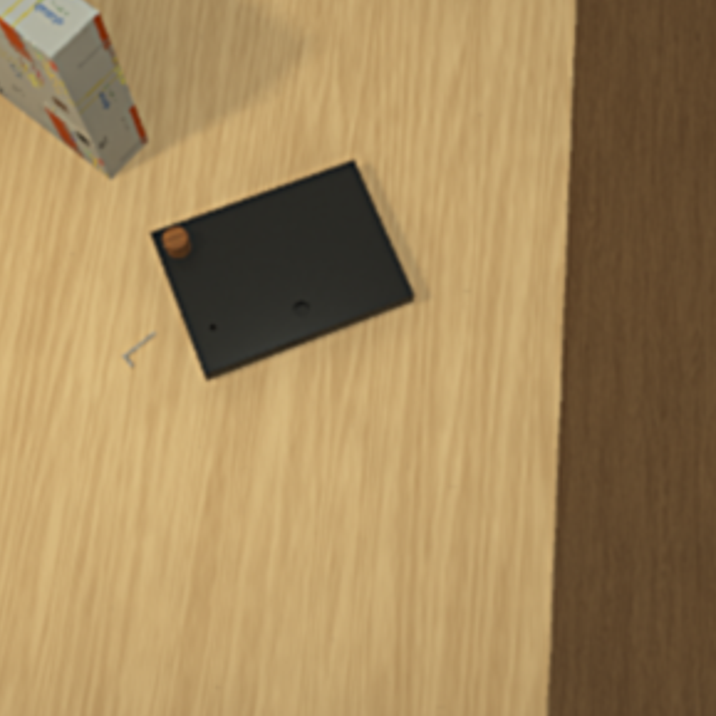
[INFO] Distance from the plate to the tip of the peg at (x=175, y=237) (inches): 0.8
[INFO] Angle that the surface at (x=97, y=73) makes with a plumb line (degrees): 0
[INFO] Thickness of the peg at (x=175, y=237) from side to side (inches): 0.8
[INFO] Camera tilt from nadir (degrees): 16
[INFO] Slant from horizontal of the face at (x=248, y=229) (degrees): 0
